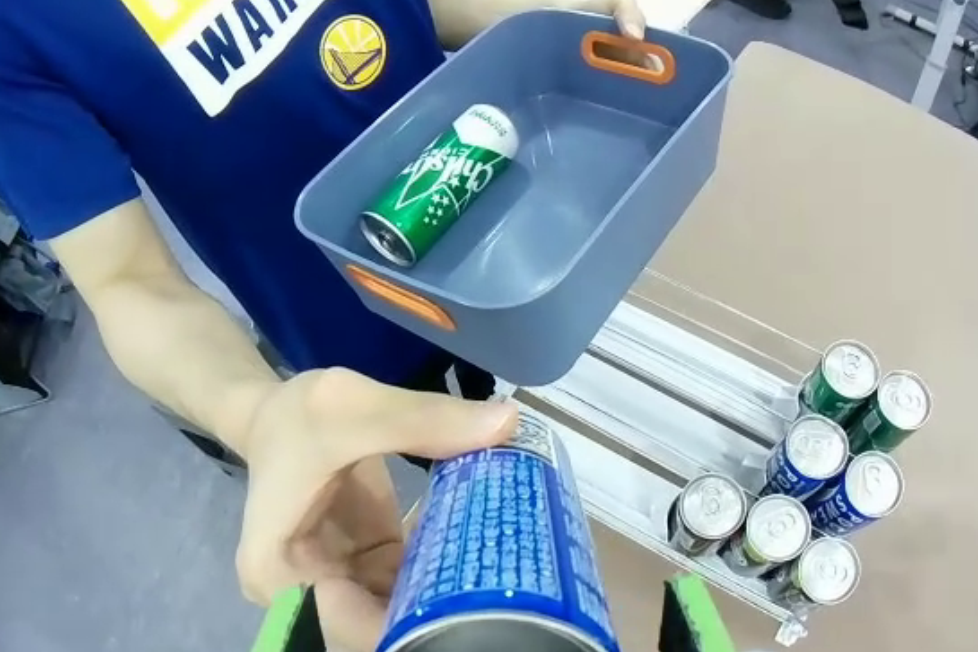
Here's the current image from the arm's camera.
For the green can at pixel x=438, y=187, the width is 50 mm.
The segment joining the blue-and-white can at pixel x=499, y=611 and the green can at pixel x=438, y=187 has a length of 350 mm.
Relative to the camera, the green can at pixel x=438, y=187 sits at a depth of 428 mm.
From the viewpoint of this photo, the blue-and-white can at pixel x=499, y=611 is 135 mm away.
